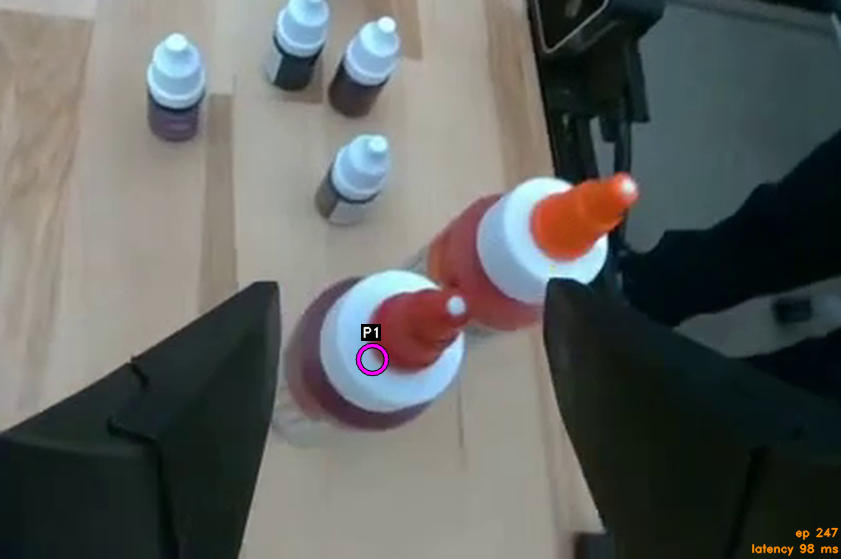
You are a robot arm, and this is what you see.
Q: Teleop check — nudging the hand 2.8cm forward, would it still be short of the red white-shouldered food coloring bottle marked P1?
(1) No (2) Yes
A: (1) No
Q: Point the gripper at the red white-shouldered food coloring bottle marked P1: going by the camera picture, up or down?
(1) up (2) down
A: (2) down
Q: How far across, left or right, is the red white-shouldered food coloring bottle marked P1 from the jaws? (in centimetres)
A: Left 0.7cm
